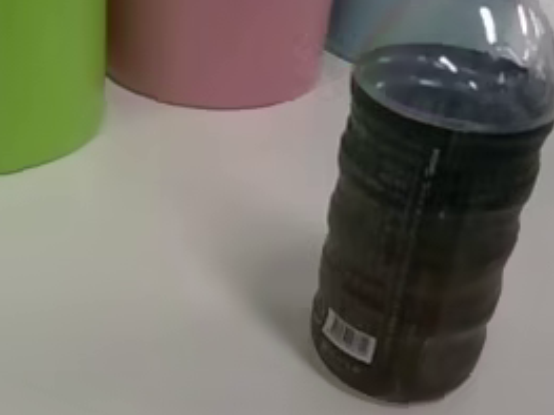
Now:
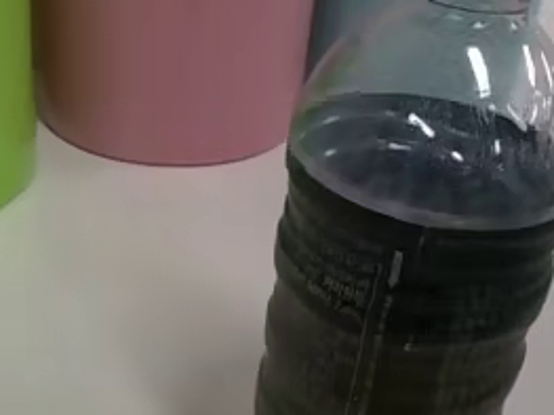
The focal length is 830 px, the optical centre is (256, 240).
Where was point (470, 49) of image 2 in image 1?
[482, 9]
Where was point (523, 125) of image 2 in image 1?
[519, 62]
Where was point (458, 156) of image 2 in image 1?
[474, 85]
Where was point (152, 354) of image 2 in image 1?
[225, 255]
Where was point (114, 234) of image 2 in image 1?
[180, 165]
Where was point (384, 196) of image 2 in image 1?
[424, 111]
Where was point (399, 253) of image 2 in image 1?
[436, 150]
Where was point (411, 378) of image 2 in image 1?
[441, 241]
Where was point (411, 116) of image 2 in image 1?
[442, 59]
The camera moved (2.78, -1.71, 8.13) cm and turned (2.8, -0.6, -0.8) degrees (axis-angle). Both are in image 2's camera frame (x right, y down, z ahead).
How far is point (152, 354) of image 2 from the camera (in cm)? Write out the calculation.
Same point in image 1: (225, 255)
Lens distortion: small
Without the rotation = (225, 255) rotated by (-2.8, 0.6, 0.8) degrees = (233, 295)
Disparity in x = 233 - 152 = 81 px
Pixels from centre = 233 - 256 = -23 px
Depth = (focal length · move right - pixels from centre · move ahead) / disparity = (830 · 2.78 - (-23) · 8.13) / 81 = (2307.4 - (-186.99)) / 81 = 2494.39 / 81 = 30.8 cm
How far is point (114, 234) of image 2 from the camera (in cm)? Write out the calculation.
Same point in image 1: (180, 165)
Lens distortion: small
Without the rotation = (180, 165) rotated by (-2.8, 0.6, 0.8) degrees = (190, 205)
Disparity in x = 190 - 114 = 76 px
Pixels from centre = 190 - 256 = -66 px
Depth = (focal length · move right - pixels from centre · move ahead) / disparity = (830 · 2.78 - (-66) · 8.13) / 76 = (2307.4 - (-536.58)) / 76 = 2843.98 / 76 = 37.4 cm
